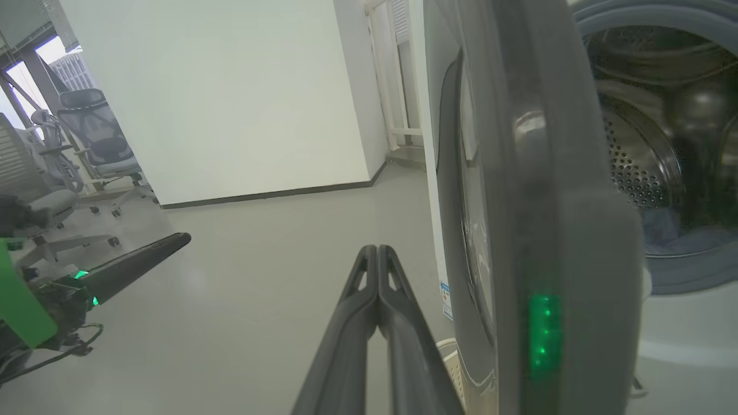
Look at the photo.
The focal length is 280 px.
Prompt: Depth to the white wall seen at x=230, y=104, please. Measure in centimeters. A rough figure will do. Write numbers in words.
Response: one hundred sixty-six centimetres

Prompt: For this image, determine the depth of point x=297, y=16. Measure in centimeters. A rough figure will do. Write numbers in words.
Response: one hundred forty centimetres

Prompt: Is point x=263, y=142 located more distant from the camera compared to point x=361, y=214?
Response: yes

Prompt: Please report the distance between the lens and point x=120, y=42. Measure in centimeters. A rough figure will do. Write numbers in words.
Response: one hundred fifty-nine centimetres

Prompt: Straight-line distance, the white wall seen at x=230, y=104 to point x=407, y=178, in centimeters? A rough figure will do. Write numbers in words.
Response: one hundred sixteen centimetres

Prompt: What's the depth of point x=199, y=76 in this frame, in centimeters? A rough figure will do. Write numbers in words.
Response: one hundred sixty-one centimetres

Prompt: Does point x=407, y=178 lie beyond 300 centimetres of the camera?
Response: no

Prompt: Taking 350 centimetres as the threshold, is point x=383, y=20 beyond it from the camera?
Response: no

